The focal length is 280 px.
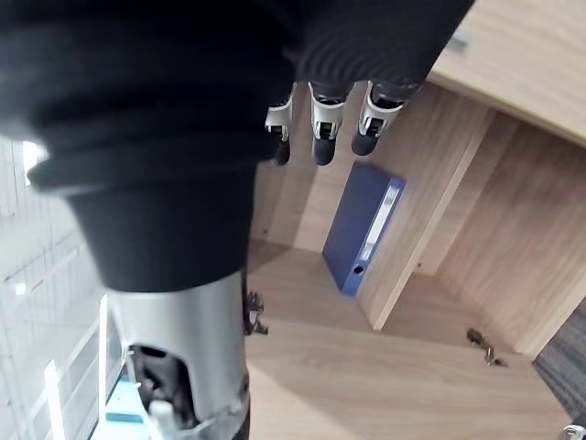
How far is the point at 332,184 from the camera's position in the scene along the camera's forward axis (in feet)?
2.474

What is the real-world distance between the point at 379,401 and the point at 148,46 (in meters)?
0.509

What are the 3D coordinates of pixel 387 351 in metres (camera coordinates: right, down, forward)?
(0.189, 0.222, 0.506)

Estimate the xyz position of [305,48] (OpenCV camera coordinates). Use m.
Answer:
(0.005, -0.042, 0.064)

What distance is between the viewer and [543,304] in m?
0.595

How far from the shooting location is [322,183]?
752 mm

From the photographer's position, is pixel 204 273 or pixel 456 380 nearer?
pixel 204 273

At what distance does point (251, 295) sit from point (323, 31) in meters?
0.496

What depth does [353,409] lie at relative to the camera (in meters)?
0.402

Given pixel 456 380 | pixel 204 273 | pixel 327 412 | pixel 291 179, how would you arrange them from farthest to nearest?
1. pixel 291 179
2. pixel 456 380
3. pixel 327 412
4. pixel 204 273

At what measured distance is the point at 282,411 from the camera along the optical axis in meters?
0.370

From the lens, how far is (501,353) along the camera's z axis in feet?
1.963

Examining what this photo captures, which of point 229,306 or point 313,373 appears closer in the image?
point 229,306

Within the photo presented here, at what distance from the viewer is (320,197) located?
767 mm

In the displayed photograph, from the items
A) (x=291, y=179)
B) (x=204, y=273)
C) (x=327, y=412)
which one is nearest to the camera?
(x=204, y=273)

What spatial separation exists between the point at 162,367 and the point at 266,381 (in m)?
0.383

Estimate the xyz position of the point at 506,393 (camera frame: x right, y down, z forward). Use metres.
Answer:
(0.422, 0.310, 0.514)

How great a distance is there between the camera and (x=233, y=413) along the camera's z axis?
0.229ft

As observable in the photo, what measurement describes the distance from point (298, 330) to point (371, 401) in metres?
0.151

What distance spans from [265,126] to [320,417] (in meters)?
0.427

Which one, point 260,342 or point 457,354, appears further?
point 457,354

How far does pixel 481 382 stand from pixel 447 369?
0.073 meters

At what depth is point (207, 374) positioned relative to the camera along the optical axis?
6.3 centimetres
